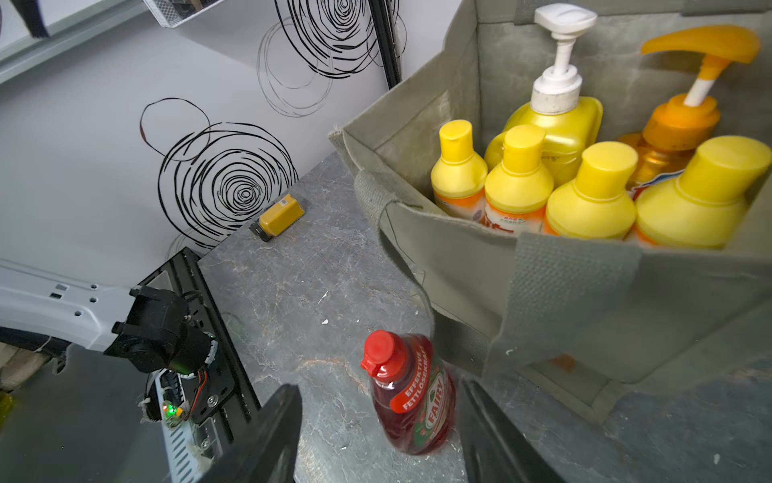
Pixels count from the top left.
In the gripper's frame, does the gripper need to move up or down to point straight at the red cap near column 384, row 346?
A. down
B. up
A. down
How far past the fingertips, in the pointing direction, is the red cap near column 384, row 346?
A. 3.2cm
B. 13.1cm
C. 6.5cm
C. 6.5cm
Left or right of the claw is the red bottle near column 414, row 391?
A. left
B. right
B. right
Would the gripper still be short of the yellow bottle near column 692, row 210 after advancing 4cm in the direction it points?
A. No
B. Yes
B. Yes
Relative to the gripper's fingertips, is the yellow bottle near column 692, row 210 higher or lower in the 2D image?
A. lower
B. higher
B. higher
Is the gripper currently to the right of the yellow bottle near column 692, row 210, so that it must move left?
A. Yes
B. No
B. No
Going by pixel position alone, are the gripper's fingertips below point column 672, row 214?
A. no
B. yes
B. yes
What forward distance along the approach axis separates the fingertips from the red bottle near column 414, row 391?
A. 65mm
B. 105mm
A. 65mm
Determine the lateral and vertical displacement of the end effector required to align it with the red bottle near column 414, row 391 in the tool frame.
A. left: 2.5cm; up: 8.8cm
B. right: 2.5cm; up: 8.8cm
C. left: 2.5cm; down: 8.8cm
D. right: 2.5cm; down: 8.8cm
D. right: 2.5cm; down: 8.8cm
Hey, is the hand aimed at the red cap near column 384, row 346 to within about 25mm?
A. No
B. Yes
A. No
